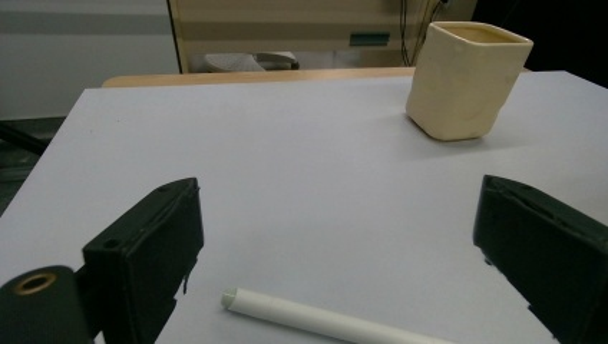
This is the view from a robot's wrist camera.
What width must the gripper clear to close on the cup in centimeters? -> 9.7 cm
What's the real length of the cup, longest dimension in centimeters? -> 14.0 cm
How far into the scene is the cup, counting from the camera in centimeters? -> 28.2 cm
